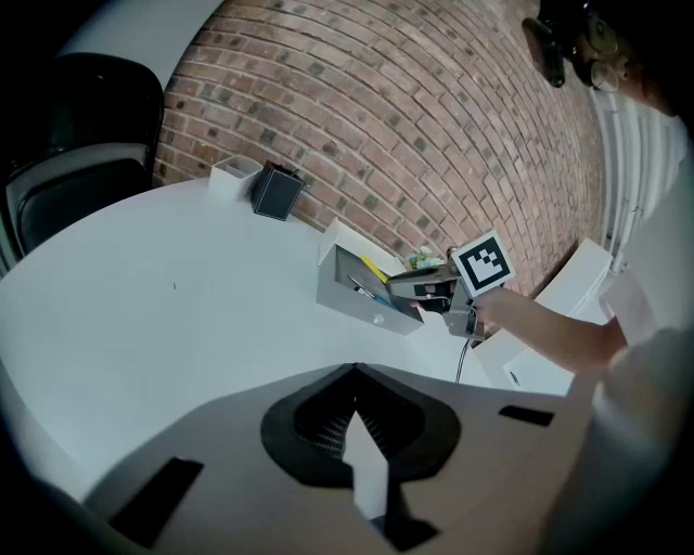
Say how far the spot at (386, 281) is from the spot at (414, 278). Report lengths in cm.
5.2 cm

Between the spot at (278, 291) and the spot at (273, 287), what's the distance, in cm?
0.8 cm

How far off is the spot at (300, 192) from the spot at (249, 313), in cm?
41.0 cm

